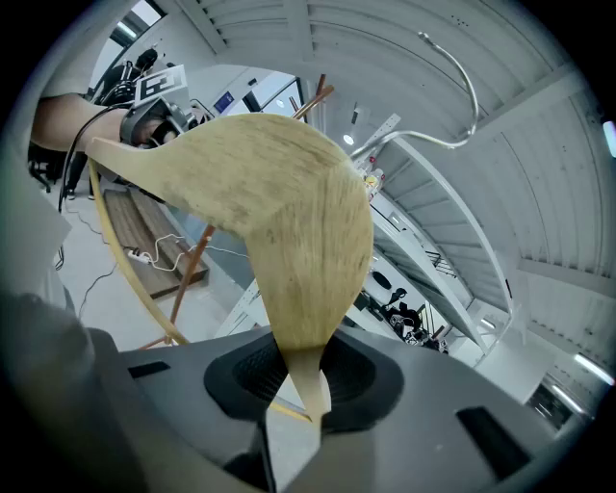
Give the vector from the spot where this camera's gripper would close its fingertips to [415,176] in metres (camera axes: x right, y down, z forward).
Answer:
(0.640, -0.474, 0.592)

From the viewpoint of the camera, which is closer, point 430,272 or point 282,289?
point 282,289

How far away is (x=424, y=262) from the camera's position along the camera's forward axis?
1.953 ft

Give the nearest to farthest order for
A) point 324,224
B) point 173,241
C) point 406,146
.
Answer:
point 324,224, point 406,146, point 173,241

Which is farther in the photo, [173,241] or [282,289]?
[173,241]

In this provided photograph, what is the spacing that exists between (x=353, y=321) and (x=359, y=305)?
0.080 meters

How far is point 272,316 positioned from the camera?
0.216 feet

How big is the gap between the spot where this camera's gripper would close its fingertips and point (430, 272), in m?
0.791

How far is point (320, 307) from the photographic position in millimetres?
67

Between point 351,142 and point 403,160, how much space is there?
4803 mm

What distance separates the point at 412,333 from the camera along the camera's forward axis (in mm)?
730

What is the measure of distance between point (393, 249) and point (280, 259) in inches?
37.23

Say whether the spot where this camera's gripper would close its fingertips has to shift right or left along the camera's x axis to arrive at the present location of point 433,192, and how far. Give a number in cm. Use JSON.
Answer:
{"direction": "right", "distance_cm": 74.9}

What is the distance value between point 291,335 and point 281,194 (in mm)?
69

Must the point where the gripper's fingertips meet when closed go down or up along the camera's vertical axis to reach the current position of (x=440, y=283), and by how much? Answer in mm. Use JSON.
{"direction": "down", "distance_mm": 134}

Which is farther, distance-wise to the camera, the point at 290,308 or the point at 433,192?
the point at 433,192

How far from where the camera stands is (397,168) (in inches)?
29.79

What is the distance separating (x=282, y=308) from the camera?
0.065 m

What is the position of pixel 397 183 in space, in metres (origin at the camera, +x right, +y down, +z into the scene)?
(0.625, -0.454, 0.886)

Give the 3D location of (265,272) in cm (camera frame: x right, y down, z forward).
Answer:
(-1.9, 1.1, 6.1)

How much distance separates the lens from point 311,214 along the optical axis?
0.057 meters

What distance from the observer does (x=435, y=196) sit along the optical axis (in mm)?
691

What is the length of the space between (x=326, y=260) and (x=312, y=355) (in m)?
0.063

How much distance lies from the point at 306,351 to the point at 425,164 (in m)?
0.881

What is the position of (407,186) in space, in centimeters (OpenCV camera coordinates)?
(66.6, -41.2, 82.5)

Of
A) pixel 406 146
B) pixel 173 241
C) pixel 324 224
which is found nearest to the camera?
pixel 324 224

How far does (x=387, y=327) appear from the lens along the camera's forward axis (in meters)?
0.760
